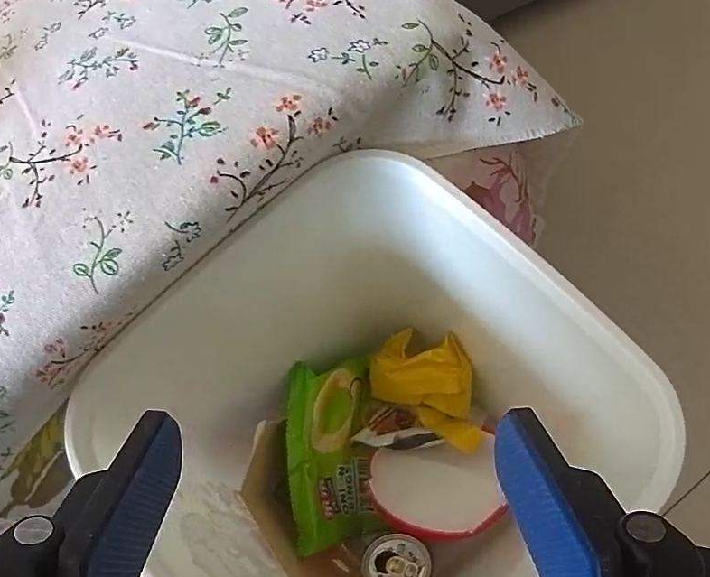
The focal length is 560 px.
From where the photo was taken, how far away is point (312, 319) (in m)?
0.368

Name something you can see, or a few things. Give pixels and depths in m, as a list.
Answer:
- drink can (397,563): 0.357 m
- green snack packet (328,453): 0.400 m
- yellow wrapper (427,376): 0.385 m
- white bin (599,327): 0.222 m

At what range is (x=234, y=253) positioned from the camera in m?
0.250

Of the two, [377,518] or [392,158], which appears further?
[377,518]

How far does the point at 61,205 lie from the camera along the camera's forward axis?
0.729ft

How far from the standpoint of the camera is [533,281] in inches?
9.37

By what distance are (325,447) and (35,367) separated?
0.790ft

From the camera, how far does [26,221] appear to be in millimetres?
222

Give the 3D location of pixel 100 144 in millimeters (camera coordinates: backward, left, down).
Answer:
(-234, 118, -67)

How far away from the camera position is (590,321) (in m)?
0.225

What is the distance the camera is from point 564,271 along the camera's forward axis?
1.670ft

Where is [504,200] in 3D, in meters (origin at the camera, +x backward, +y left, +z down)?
(-0.330, -0.092, -0.053)

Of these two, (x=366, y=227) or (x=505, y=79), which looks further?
(x=366, y=227)

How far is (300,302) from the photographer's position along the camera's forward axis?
1.119 ft

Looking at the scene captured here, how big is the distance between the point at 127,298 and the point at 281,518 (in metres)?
0.230

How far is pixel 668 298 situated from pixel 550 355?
0.301m

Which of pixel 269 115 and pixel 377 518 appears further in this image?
pixel 377 518

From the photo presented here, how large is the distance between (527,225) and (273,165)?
0.701 ft
